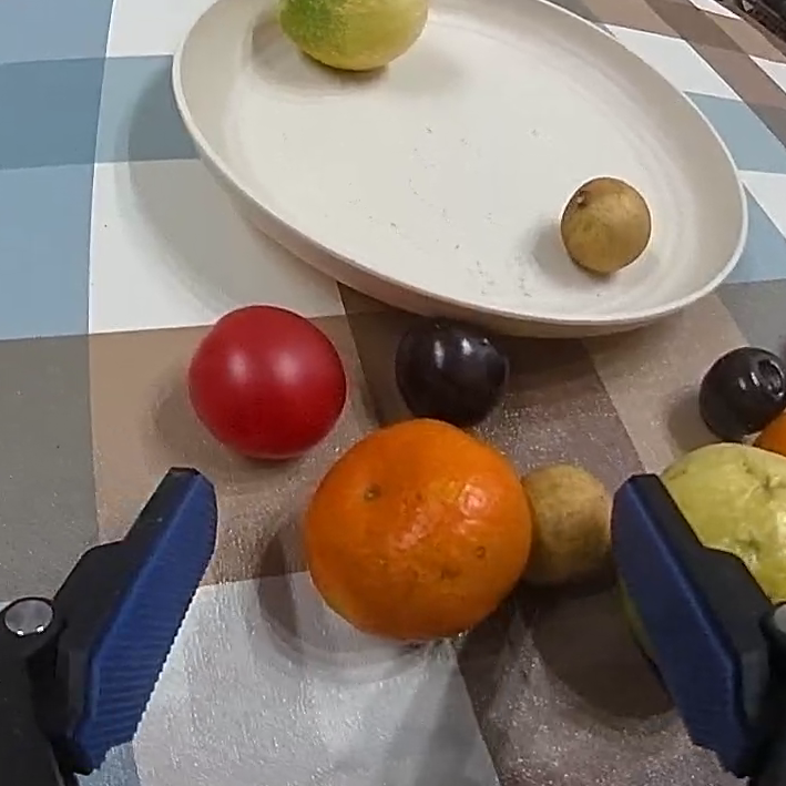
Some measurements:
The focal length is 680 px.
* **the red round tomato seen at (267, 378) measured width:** 0.030 m
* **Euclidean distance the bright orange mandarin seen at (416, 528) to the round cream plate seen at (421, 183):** 0.130 m
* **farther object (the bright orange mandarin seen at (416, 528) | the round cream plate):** The round cream plate
